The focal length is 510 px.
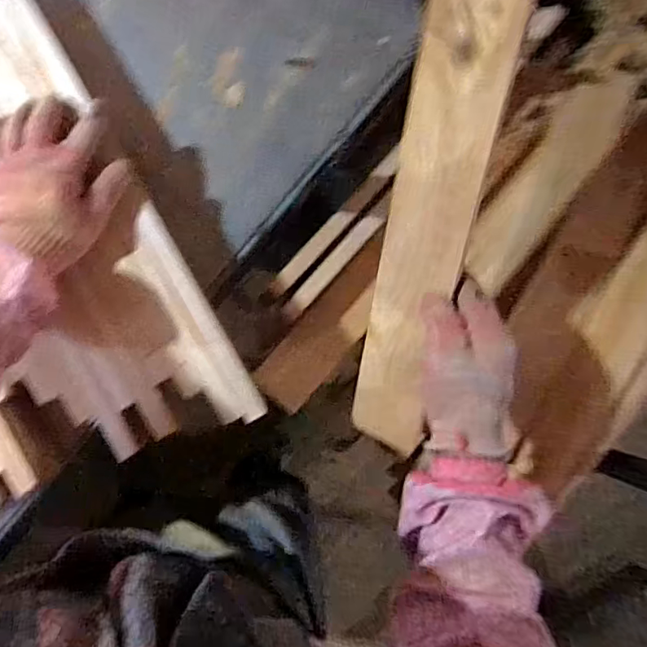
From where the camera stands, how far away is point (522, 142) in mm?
698

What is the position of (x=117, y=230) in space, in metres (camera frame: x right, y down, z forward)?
(-0.185, -0.084, 0.430)

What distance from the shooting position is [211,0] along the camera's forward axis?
516 mm

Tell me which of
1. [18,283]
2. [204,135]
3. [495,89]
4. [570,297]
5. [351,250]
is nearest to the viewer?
[18,283]

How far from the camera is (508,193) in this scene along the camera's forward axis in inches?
28.14

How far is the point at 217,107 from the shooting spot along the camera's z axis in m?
0.521

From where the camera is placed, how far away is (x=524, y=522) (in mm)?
425

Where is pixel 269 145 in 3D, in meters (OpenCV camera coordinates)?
(-0.060, -0.192, 0.530)

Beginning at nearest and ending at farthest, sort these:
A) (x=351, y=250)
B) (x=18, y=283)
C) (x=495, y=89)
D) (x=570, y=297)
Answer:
1. (x=18, y=283)
2. (x=495, y=89)
3. (x=351, y=250)
4. (x=570, y=297)

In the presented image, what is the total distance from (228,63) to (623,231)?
1.661 ft

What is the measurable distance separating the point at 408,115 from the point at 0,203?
340 millimetres

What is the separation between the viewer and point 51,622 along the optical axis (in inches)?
9.02

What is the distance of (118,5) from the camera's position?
0.486 metres

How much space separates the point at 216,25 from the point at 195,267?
10.44 inches

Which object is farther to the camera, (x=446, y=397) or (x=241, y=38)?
(x=241, y=38)

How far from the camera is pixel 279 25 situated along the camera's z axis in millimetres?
528

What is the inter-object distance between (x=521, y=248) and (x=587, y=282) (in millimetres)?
83

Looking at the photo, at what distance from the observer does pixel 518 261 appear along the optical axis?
2.224 feet

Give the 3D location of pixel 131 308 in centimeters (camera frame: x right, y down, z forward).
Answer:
(-17.4, -1.5, 44.1)

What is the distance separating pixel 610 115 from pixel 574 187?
0.114 metres

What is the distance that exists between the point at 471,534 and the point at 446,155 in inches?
11.03

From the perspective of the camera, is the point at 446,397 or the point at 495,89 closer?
the point at 495,89
